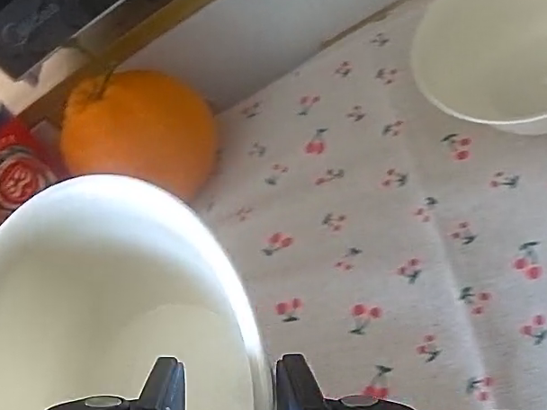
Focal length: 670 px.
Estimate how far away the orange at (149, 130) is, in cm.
40.6
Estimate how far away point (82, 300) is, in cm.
17.9
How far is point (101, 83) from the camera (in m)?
0.398
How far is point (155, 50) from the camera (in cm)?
45.2
